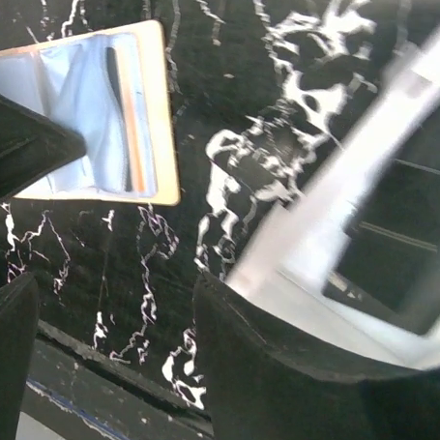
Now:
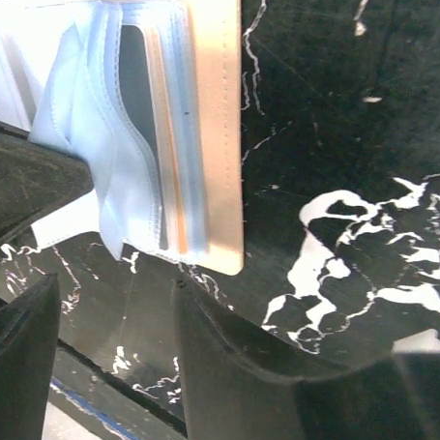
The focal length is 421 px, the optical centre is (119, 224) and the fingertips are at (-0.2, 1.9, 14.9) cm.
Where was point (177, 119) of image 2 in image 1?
[135, 97]
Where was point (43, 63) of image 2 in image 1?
[60, 76]
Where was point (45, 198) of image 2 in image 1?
[59, 156]
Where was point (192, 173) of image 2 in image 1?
[145, 132]
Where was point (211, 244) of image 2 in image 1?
[158, 183]
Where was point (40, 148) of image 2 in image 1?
[56, 124]
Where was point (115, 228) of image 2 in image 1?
[101, 181]
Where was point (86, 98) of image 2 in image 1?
[86, 91]
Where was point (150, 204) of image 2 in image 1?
[121, 159]
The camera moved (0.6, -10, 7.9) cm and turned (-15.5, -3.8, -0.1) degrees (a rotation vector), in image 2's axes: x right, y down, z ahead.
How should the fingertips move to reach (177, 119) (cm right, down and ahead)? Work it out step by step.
Same point in image 1: (135, 97)
Lens distortion: small
Corrected for the turn = (135, 97) rotated by (15.5, 3.8, 0.1) degrees = (168, -43)
Disparity in y = -43 - 119 = -162 px
Pixels from centre = -43 - 224 = -267 px
Depth = (focal length * move down - pixels from centre * move ahead) / disparity = (421 * (-10) - (-267) * 7.9) / (-162) = (-4210 - (-2109.3)) / (-162) = -2100.7 / (-162) = 13.0 cm
Right of the camera = (x - centre x) * depth / focal length = (177 - 119) * 13.0 / 421 = 1.8 cm
Down from the camera = (y - centre y) * depth / focal length = (119 - 224) * 13.0 / 421 = -3.2 cm
Offset = (right, down, depth) - fingertips = (1.8, -3.2, 13.0) - (-0.2, 1.9, 14.9) = (2.0, -5.1, -1.9) cm
Between the fingers? no
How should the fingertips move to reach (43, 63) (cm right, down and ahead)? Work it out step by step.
Same point in image 1: (60, 76)
Lens distortion: small
Corrected for the turn = (60, 76) rotated by (15.5, 3.8, 0.1) degrees = (82, -68)
Disparity in y = -68 - 63 = -131 px
Pixels from centre = -68 - 224 = -292 px
Depth = (focal length * move down - pixels from centre * move ahead) / disparity = (421 * (-10) - (-292) * 7.9) / (-131) = (-4210 - (-2306.8)) / (-131) = -1903.2 / (-131) = 14.5 cm
Right of the camera = (x - centre x) * depth / focal length = (43 - 119) * 14.5 / 421 = -2.6 cm
Down from the camera = (y - centre y) * depth / focal length = (63 - 224) * 14.5 / 421 = -5.5 cm
Offset = (right, down, depth) - fingertips = (-2.6, -5.5, 14.5) - (-0.2, 1.9, 14.9) = (-2.4, -7.4, -0.4) cm
Between the fingers? no
